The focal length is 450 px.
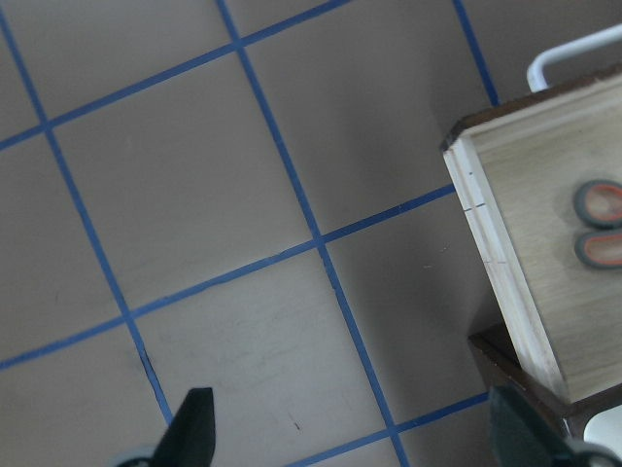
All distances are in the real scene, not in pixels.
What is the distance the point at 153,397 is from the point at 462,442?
1.203 ft

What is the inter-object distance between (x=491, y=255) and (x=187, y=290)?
334 millimetres

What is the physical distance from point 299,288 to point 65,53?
37.9 cm

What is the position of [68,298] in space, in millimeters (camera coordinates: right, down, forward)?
(-290, 77, 527)

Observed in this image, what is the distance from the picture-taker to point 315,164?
0.512m

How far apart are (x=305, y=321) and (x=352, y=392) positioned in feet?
0.327

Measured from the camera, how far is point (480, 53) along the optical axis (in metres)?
0.500

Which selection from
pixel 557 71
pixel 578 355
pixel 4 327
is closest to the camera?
pixel 578 355

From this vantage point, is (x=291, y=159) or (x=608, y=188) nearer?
(x=608, y=188)

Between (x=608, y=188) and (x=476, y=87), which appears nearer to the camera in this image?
(x=608, y=188)

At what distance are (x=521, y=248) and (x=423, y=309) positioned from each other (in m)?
0.152

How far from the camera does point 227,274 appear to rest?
20.53 inches

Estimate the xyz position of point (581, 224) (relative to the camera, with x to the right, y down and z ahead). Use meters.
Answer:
(0.234, -0.007, 0.395)

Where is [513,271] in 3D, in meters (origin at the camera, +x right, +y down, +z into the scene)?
(0.153, 0.030, 0.348)

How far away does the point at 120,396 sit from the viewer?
1.747 ft

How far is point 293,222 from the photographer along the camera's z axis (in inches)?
20.31

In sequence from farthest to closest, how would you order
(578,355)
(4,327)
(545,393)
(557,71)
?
(4,327) > (557,71) > (578,355) > (545,393)

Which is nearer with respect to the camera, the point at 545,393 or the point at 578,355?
the point at 545,393

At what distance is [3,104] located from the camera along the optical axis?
1.695 feet

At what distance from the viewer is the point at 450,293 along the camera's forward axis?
51.5 cm

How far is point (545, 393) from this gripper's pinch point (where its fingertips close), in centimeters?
26.0

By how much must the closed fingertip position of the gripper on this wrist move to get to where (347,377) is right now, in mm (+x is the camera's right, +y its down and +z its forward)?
(26, 110, 363)

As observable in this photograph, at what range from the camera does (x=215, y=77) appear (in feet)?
1.672

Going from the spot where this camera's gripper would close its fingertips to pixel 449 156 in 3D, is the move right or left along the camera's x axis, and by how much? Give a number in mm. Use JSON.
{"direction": "right", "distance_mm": 109}

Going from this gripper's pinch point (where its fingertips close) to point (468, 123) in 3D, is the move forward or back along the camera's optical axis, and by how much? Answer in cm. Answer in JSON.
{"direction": "forward", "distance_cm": 18.2}

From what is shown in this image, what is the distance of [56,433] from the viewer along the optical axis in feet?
1.762

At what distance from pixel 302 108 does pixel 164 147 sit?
164mm
